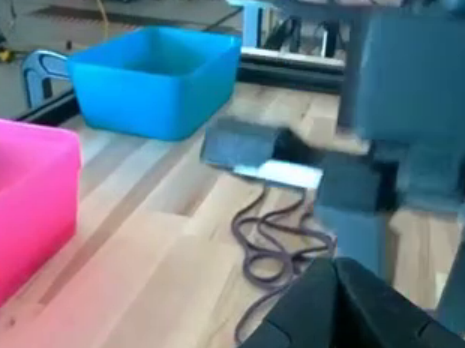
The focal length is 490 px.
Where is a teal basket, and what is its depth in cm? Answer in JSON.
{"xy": [155, 78], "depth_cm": 43.3}
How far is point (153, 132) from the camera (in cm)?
46.7
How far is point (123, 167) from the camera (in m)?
0.420
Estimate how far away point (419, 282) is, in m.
0.318
